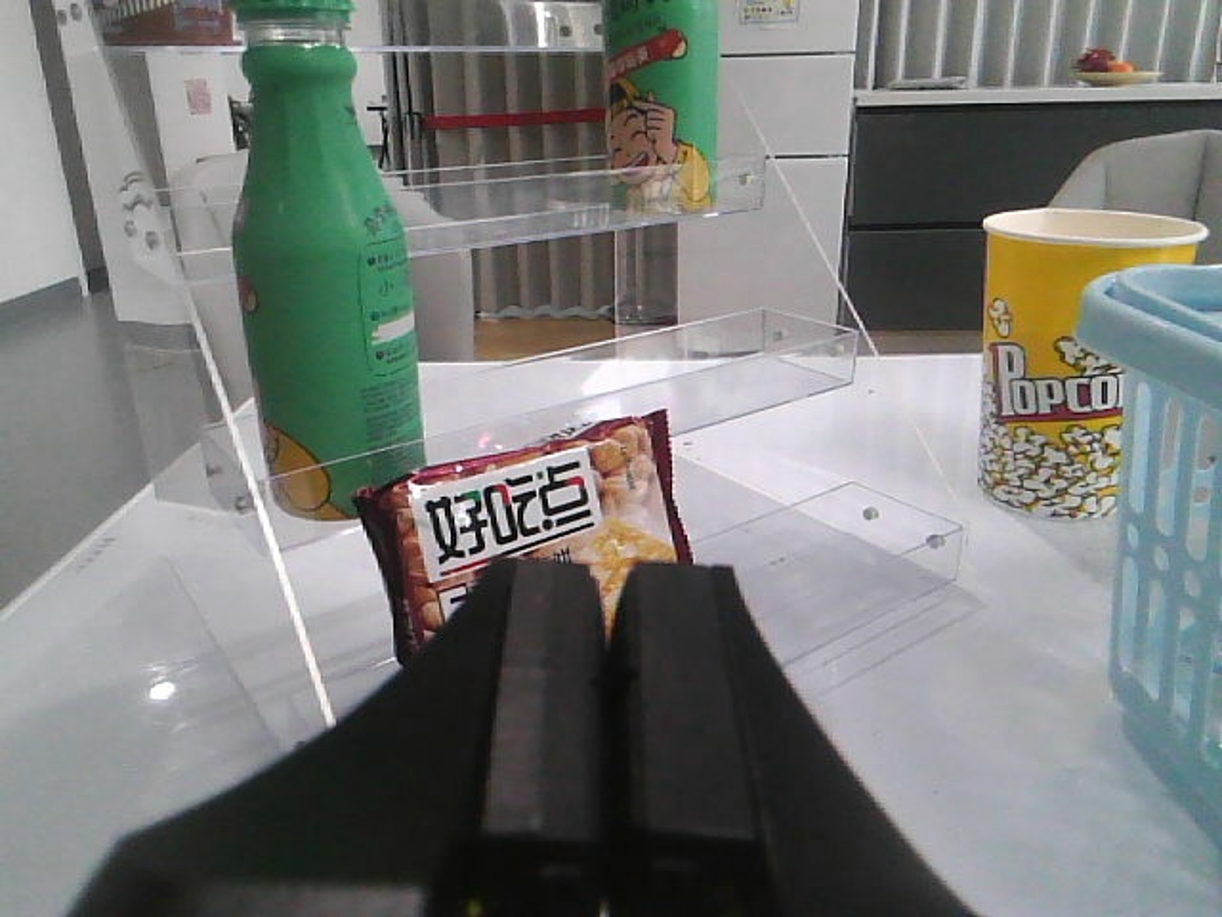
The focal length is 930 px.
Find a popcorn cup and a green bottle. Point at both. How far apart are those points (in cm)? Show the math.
Popcorn cup: pixel (1054, 396), depth ≈ 55.8 cm
Green bottle: pixel (319, 247), depth ≈ 34.6 cm
Difference in the image plane ≈ 37.3 cm
Depth difference = 55.8 - 34.6 = 21.2 cm
Distance = √(difference in the image plane² + depth difference²) = √(37.3² + 21.2²) = 42.9 cm
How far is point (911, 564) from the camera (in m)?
0.540
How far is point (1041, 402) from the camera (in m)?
0.564
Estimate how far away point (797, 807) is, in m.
0.073
